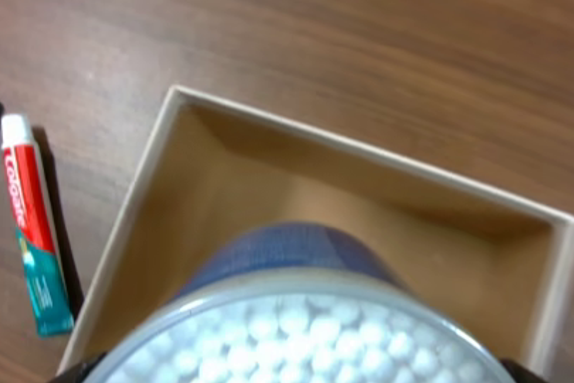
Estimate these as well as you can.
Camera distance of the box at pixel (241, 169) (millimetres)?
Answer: around 302 millimetres
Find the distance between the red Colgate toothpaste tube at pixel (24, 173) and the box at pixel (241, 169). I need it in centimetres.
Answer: around 13.8 centimetres
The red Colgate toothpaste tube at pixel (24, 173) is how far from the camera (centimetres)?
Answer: around 29.1 centimetres
